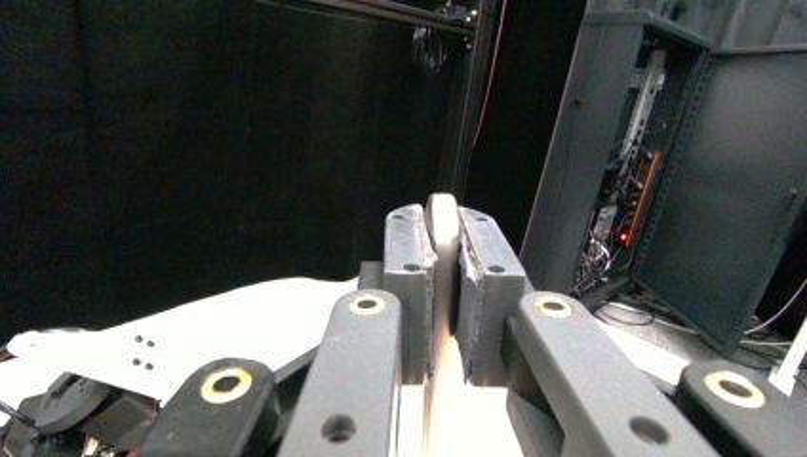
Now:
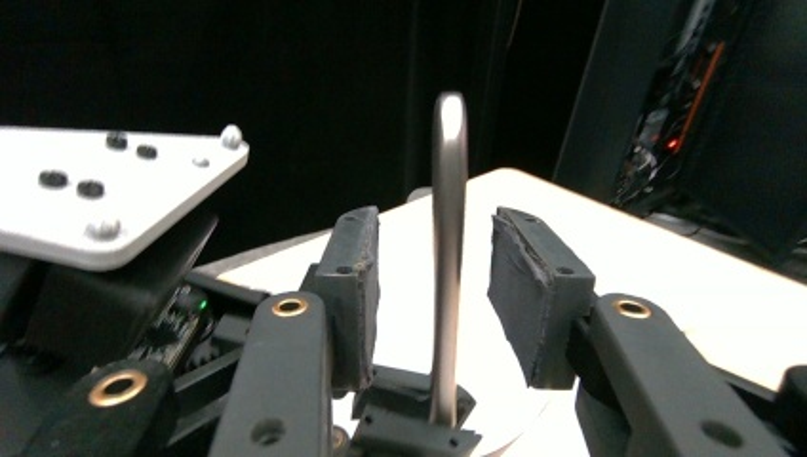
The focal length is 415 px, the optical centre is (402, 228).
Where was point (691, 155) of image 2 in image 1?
[640, 248]
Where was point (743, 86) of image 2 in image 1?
[679, 189]
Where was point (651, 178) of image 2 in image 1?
[607, 268]
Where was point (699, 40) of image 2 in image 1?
[638, 148]
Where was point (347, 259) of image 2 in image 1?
moved
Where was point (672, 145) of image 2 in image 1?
[624, 238]
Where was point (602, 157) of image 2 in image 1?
[561, 248]
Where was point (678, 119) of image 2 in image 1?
[626, 214]
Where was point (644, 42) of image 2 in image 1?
[592, 149]
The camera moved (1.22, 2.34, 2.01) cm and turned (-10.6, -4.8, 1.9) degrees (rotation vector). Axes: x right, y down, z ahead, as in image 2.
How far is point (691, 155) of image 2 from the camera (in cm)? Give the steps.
In image 1: (640, 248)
Lens distortion: small
With the camera's turn undone = (640, 248) rotated by (10.6, 4.8, -1.9) degrees = (691, 161)
Shift in y = 161 - 155 = 6 px, too small to triangulate
Estimated depth ~ 169.1 cm
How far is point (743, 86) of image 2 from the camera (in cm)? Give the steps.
In image 1: (679, 189)
Lens distortion: small
With the camera's turn undone = (679, 189) rotated by (10.6, 4.8, -1.9) degrees = (742, 93)
Shift in y = 93 - 86 = 7 px, too small to triangulate
Estimated depth ~ 148.0 cm
